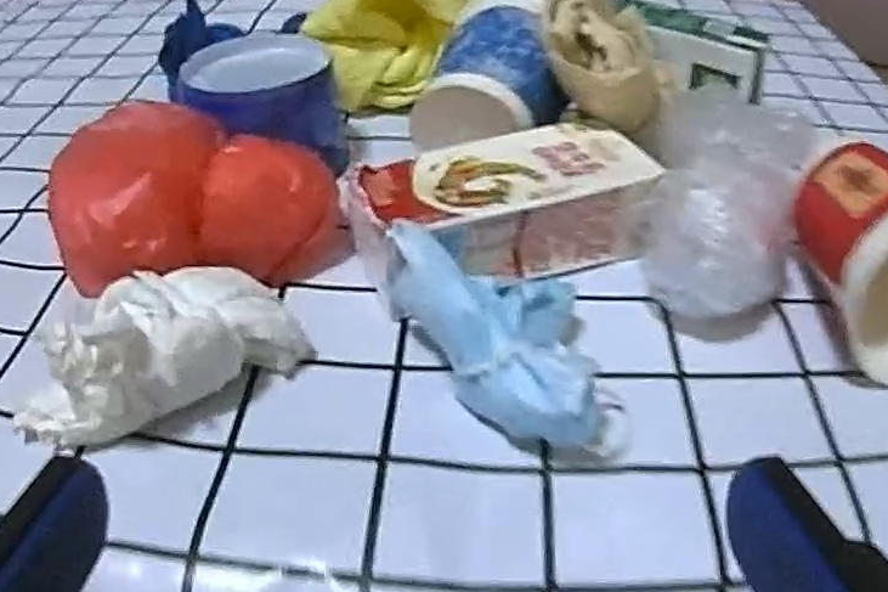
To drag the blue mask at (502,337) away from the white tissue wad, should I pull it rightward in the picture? yes
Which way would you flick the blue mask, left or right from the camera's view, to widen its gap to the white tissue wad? right
